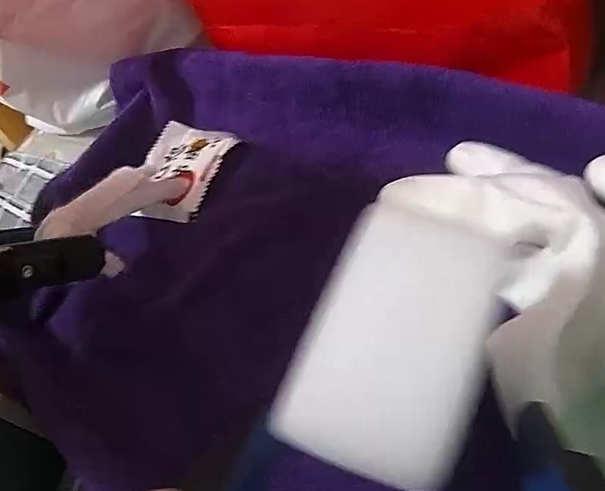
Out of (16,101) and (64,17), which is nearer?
(64,17)

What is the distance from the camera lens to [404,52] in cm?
19.9

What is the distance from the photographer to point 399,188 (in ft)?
0.54

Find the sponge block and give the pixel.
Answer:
(395, 335)

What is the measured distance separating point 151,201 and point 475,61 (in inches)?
6.55

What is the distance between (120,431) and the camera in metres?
0.17

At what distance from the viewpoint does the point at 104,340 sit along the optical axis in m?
0.21

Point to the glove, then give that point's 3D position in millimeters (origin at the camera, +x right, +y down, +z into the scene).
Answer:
(577,212), at (83, -12, 126)

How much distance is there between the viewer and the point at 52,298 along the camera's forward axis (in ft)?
0.79

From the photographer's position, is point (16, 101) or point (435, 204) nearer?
point (435, 204)

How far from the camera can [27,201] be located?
338 mm

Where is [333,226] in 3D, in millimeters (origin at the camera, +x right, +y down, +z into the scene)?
(13, -8, 198)

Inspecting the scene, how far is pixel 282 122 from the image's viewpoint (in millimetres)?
244

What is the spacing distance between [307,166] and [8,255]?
0.14m

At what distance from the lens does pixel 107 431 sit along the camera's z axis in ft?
0.55

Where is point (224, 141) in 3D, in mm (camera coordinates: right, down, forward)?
(-44, -57, 255)

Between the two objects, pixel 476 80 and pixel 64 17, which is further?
pixel 64 17

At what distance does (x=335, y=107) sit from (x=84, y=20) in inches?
7.39

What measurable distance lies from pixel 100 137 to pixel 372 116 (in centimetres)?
16.9
